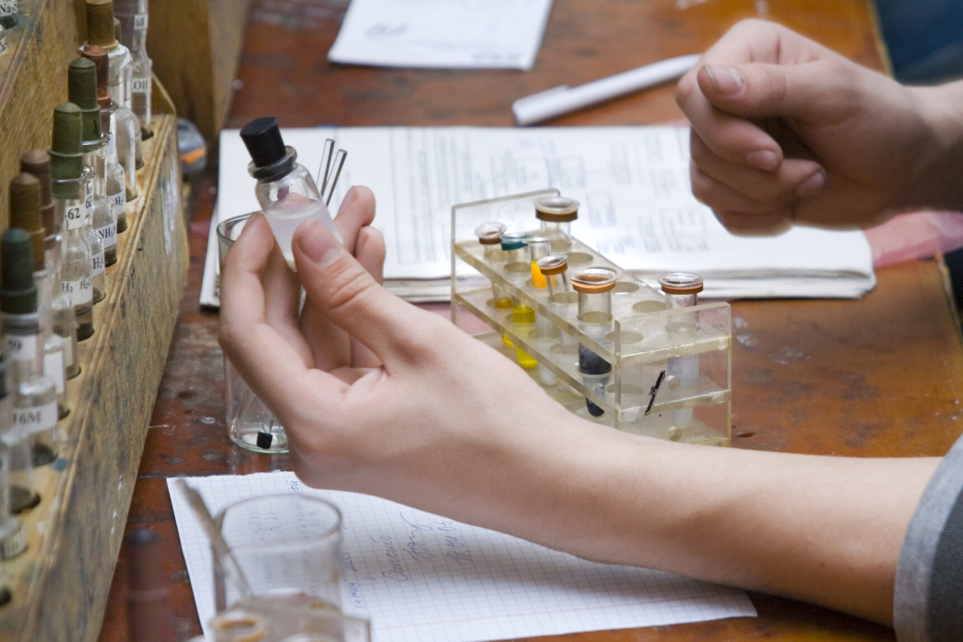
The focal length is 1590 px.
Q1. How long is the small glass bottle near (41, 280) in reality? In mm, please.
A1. 84 mm.

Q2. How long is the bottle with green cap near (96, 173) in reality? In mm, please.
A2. 95 mm.

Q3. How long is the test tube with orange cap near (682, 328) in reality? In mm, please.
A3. 68 mm.

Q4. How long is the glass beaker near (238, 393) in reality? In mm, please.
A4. 100 mm.

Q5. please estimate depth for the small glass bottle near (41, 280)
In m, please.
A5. 0.546 m.

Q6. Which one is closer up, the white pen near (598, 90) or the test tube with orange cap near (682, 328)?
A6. The test tube with orange cap.

